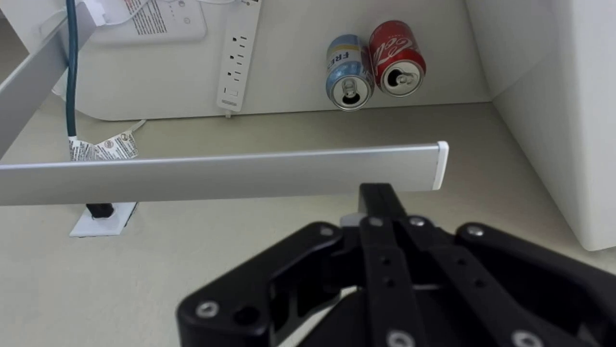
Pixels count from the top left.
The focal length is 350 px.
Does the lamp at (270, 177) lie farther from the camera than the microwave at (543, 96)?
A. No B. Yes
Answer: A
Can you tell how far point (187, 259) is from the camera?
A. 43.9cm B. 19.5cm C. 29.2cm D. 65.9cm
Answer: A
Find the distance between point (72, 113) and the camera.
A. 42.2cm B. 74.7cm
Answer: A
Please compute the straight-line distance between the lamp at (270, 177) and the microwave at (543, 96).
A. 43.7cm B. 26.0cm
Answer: B
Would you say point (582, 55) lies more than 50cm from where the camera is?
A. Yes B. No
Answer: B
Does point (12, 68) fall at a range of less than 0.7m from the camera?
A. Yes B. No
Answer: B
